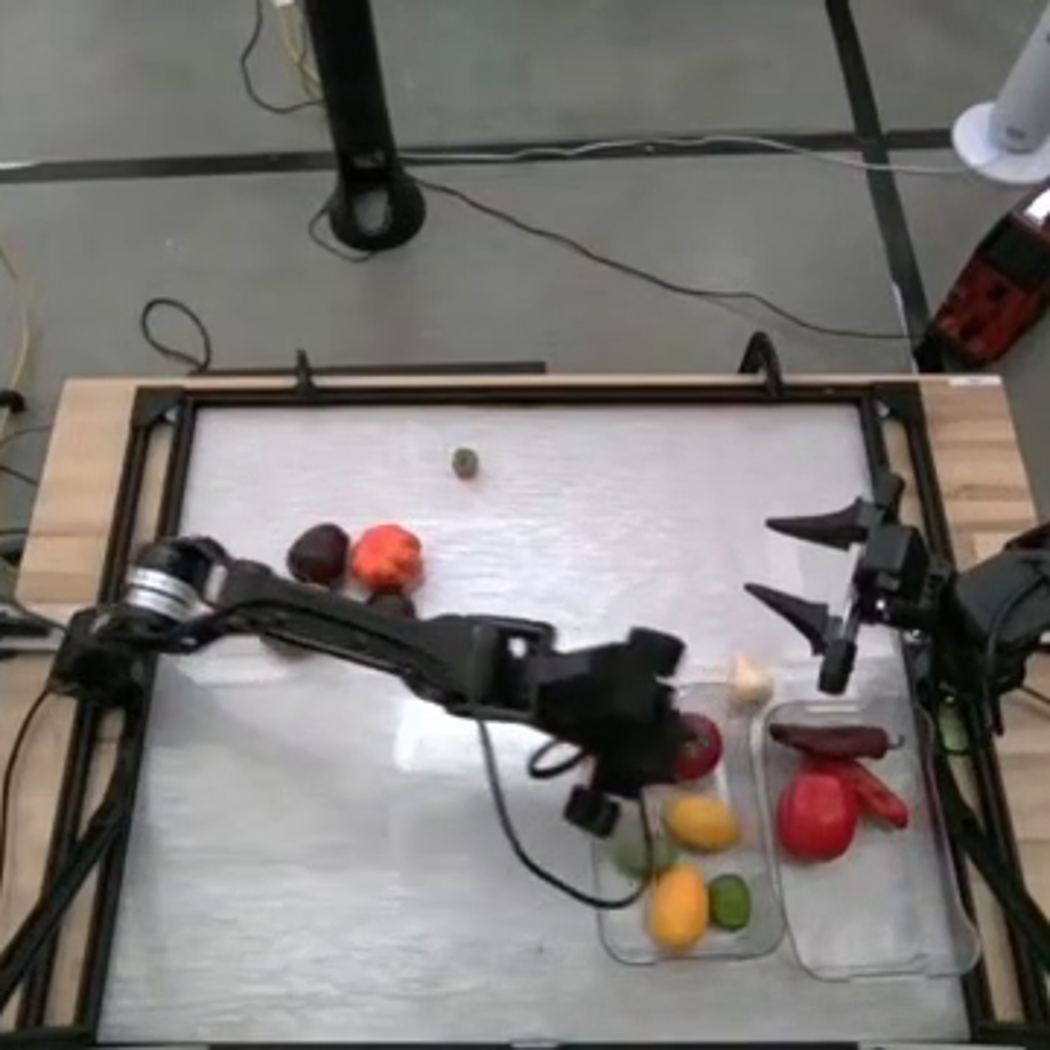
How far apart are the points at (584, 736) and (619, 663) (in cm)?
10.0
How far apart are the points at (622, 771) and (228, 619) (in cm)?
35.7
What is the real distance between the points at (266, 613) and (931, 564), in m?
0.501
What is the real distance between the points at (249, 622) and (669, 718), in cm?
33.7
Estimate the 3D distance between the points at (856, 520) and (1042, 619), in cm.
17.0
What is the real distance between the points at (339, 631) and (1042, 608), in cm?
48.7
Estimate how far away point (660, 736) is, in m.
0.749
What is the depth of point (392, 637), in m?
0.710
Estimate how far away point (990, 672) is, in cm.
88.9
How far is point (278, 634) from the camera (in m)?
0.686
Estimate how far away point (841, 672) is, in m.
0.694
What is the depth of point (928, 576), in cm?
70.6
